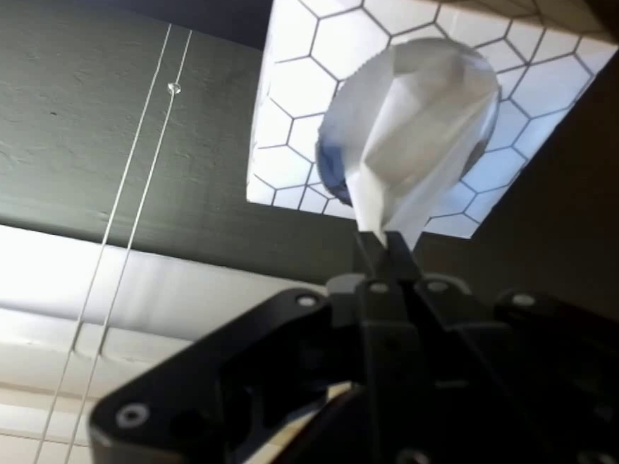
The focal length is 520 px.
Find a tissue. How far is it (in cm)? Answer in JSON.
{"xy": [421, 132], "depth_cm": 18.0}
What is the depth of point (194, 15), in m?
0.317
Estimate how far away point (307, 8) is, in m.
0.170
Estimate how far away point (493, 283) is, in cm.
38.7
